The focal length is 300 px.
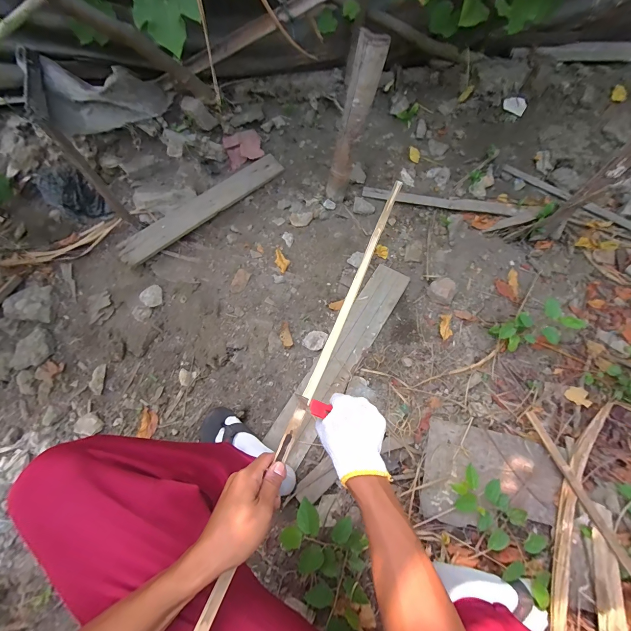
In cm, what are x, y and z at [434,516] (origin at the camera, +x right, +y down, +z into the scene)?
(26.3, 44.5, 65.5)

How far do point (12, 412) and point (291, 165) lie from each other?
1115 mm

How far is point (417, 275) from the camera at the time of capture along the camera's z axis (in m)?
0.921

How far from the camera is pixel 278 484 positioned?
0.372 meters

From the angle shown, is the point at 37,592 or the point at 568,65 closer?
the point at 37,592

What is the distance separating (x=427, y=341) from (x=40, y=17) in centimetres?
148.1

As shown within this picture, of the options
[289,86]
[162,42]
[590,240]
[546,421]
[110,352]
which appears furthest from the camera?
[289,86]

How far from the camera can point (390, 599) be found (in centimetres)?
32.3

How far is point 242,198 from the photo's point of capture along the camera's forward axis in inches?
39.29

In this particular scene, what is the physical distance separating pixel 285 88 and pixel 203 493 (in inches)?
47.78

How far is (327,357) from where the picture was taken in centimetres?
48.1

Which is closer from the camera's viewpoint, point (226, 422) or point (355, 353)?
point (226, 422)

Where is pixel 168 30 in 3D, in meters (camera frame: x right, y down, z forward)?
(-0.306, -0.593, 0.615)

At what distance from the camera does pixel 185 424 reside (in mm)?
781

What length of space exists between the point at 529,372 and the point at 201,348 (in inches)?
35.75

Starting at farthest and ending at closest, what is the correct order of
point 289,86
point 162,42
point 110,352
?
point 289,86 → point 110,352 → point 162,42

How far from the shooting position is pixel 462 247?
3.119ft

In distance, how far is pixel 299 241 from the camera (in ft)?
3.147

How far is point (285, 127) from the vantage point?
3.513 feet

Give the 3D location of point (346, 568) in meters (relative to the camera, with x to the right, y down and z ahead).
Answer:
(0.062, 0.511, 0.599)

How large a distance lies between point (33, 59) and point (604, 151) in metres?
1.824

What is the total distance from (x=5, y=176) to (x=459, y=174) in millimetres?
1477

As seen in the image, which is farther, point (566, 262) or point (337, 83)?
point (337, 83)
